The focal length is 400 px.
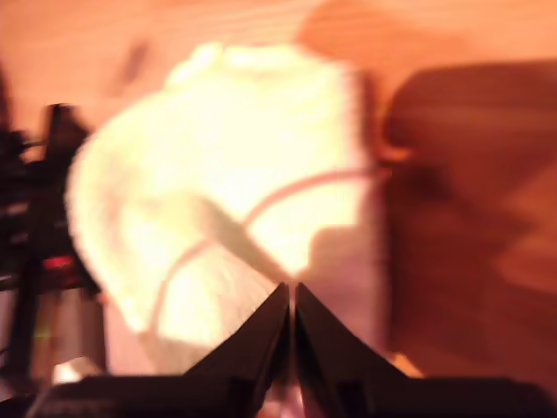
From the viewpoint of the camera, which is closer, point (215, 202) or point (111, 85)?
point (215, 202)

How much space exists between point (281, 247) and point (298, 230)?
0.036ft

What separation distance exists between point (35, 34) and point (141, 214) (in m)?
0.335

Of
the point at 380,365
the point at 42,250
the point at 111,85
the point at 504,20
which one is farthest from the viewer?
the point at 111,85

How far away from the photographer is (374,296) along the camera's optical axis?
167mm

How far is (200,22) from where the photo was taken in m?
0.232

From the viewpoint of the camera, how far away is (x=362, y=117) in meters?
0.166

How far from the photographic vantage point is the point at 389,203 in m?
0.165

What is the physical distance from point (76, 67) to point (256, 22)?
0.724ft

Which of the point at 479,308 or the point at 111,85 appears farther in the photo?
the point at 111,85

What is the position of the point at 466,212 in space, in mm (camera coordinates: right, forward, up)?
(68, 145, -1)

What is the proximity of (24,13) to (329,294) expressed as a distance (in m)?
0.443

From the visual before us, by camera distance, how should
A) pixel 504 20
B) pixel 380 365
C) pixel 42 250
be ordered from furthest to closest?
pixel 42 250
pixel 504 20
pixel 380 365

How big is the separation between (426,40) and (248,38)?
9.6 cm

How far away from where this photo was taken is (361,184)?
16.6 centimetres

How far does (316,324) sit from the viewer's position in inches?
3.94

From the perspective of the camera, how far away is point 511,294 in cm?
13.8

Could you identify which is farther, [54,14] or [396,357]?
[54,14]

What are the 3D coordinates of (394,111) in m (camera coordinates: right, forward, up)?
(0.046, 0.159, 0.039)

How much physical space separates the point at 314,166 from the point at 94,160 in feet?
0.329

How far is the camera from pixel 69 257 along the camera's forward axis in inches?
6.82

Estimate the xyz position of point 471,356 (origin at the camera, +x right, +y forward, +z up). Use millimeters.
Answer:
(72, 150, -56)

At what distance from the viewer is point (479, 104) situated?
0.137 m
